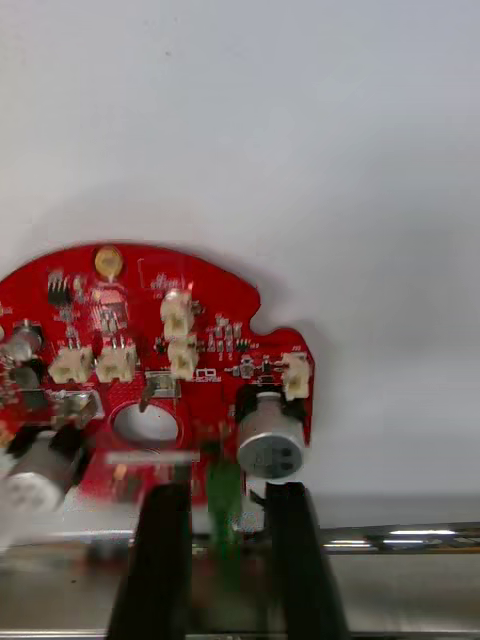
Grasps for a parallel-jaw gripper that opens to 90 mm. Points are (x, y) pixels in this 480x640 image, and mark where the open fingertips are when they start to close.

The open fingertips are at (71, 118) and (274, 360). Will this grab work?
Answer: No

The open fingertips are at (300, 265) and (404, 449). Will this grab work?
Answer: No

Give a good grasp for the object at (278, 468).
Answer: [[229, 366], [324, 441]]

